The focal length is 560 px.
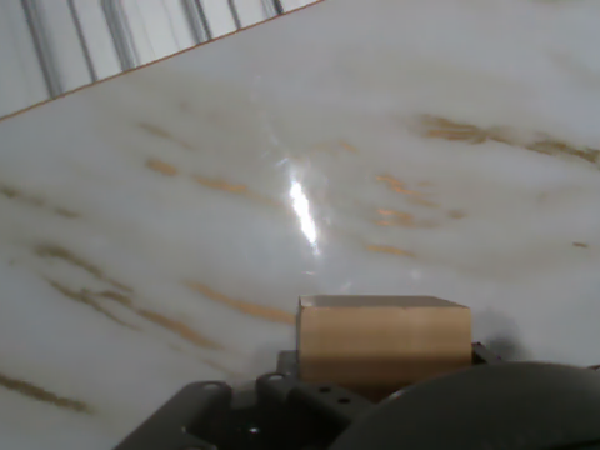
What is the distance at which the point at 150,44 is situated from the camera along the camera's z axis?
1.093 ft

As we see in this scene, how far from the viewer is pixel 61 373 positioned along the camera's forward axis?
311 mm

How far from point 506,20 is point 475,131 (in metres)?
0.068

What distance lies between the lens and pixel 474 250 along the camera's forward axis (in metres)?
0.320

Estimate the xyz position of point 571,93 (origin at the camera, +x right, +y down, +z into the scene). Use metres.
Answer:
(0.155, -0.075, 0.329)

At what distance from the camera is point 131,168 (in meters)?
0.323

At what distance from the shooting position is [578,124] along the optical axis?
328 mm

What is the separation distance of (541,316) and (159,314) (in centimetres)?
21.2

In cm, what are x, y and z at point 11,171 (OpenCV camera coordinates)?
(-16.6, -3.1, 32.3)

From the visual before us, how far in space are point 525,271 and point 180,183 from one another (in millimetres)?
200

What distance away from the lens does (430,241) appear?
0.320 metres

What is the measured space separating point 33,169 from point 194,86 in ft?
0.342

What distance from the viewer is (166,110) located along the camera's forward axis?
327 mm

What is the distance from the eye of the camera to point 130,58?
0.332 m

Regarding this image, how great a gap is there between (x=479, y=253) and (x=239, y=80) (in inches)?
6.64

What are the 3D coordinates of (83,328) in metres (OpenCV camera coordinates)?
(-0.121, 0.058, 0.313)

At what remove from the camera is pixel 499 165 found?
12.79 inches

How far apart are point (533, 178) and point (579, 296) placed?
70 millimetres
